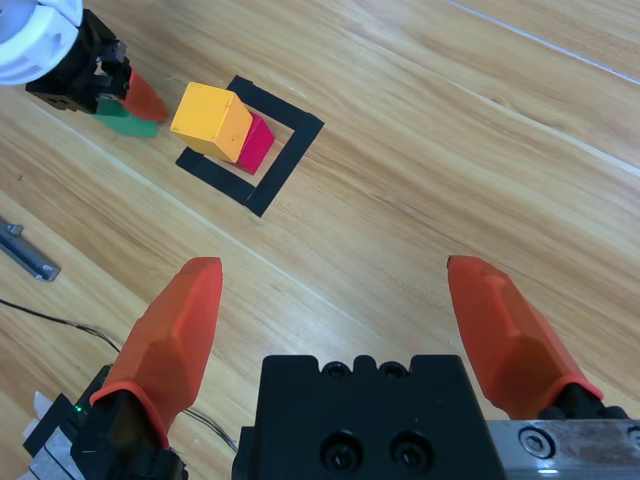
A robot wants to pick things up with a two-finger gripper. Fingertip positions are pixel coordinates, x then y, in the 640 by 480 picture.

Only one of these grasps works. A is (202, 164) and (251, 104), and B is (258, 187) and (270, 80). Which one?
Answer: A

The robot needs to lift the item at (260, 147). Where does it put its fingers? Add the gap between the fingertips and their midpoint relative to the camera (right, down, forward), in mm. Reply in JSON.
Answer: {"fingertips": [[206, 171], [238, 93]], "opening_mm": 68, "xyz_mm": [-76, -92, 308]}

